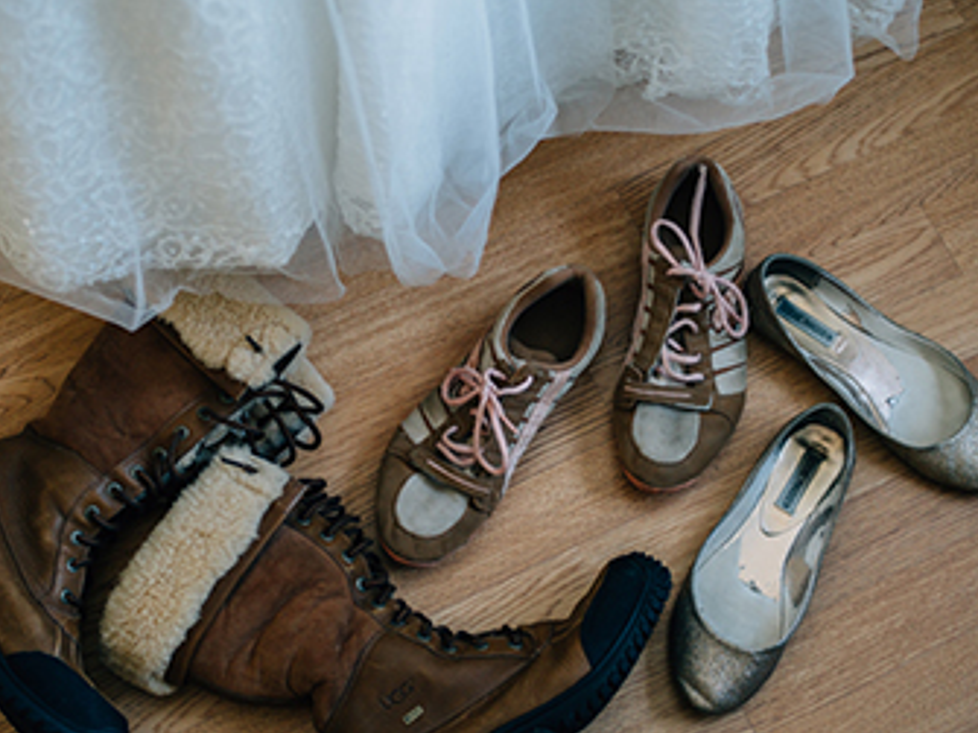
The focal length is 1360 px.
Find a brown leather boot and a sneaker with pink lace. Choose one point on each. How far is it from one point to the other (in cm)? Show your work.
Brown leather boot: pixel (366, 649), depth ~ 98.8 cm
Sneaker with pink lace: pixel (684, 334), depth ~ 106.6 cm
Difference across the image ~ 34.0 cm
Depth difference = 106.6 - 98.8 = 7.8 cm
Straight-line distance = sqrt(difference across the image**2 + depth difference**2) = sqrt(34.0**2 + 7.8**2) = 34.9 cm
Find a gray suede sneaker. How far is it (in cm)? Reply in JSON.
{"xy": [486, 416], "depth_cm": 103.8}
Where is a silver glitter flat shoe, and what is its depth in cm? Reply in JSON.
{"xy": [760, 565], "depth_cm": 104.4}
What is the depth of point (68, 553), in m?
0.994
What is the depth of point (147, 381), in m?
1.020
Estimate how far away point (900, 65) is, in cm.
115.3
